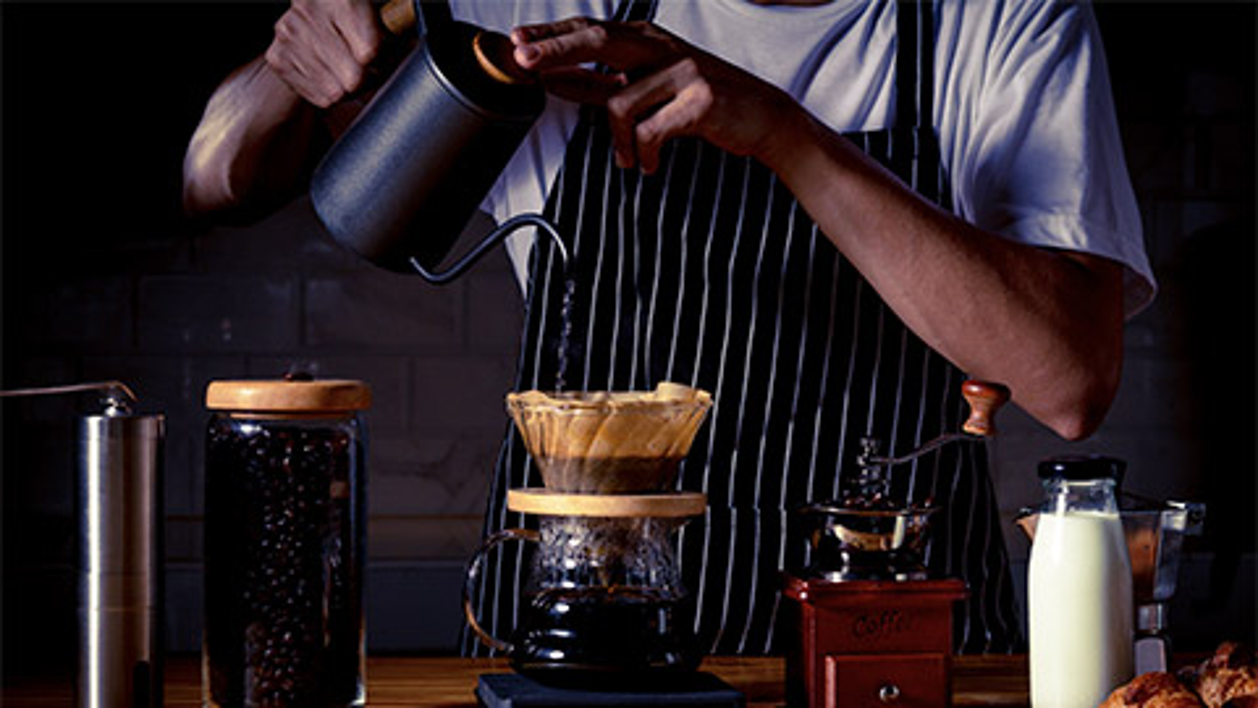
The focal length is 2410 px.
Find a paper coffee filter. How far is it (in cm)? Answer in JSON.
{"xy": [609, 436], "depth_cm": 135.5}
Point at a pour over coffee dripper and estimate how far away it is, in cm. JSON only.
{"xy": [601, 538], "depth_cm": 137.7}
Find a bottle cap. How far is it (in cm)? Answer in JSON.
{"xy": [1083, 468], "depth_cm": 140.8}
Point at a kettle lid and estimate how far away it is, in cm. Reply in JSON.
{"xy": [483, 72], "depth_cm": 155.5}
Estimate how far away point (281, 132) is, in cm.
194.9
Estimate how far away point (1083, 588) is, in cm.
139.7
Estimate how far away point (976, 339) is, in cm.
177.9
